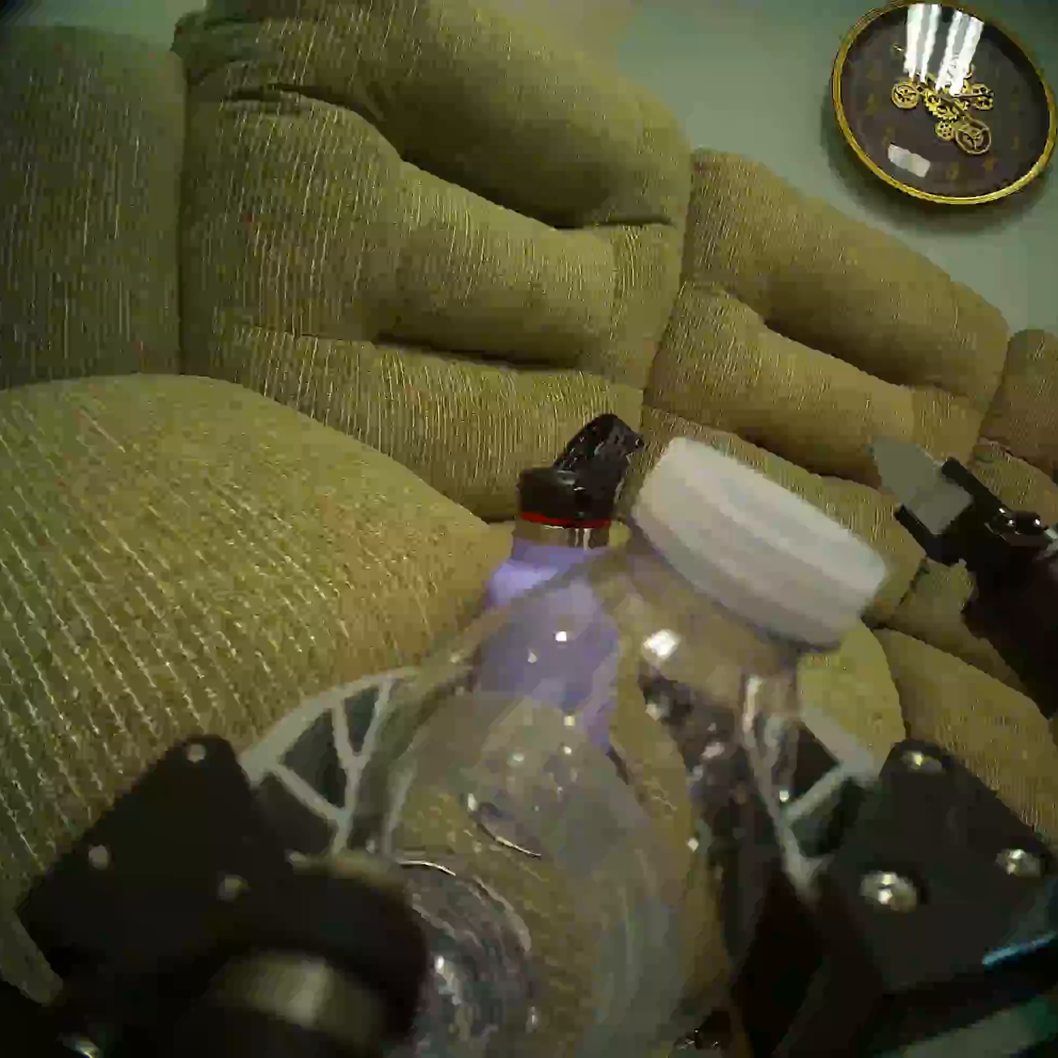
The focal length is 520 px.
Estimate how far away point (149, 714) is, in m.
0.149
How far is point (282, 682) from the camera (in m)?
0.189
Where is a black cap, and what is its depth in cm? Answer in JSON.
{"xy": [573, 494], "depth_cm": 23.3}
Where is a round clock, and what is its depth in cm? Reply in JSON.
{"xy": [943, 104], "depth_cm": 100.6}
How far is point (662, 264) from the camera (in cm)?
77.0
